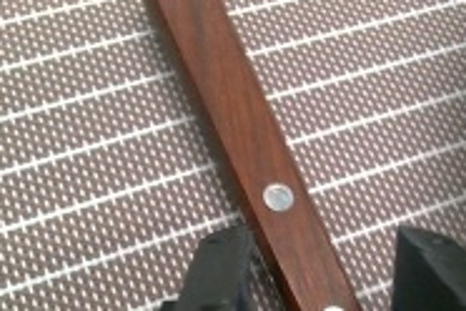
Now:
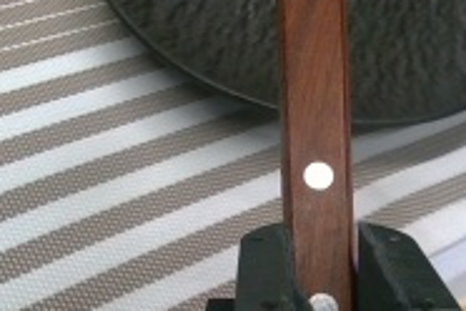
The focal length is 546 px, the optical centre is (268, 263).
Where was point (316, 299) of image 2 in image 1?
moved
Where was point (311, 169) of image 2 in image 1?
moved
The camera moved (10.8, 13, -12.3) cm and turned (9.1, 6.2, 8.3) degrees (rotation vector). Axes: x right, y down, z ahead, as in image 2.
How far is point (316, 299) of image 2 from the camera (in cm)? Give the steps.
In image 1: it moved, so can't triangulate
Estimated depth ~ 9.8 cm
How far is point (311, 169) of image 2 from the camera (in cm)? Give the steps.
In image 1: it moved, so can't triangulate
Estimated depth ~ 10.2 cm
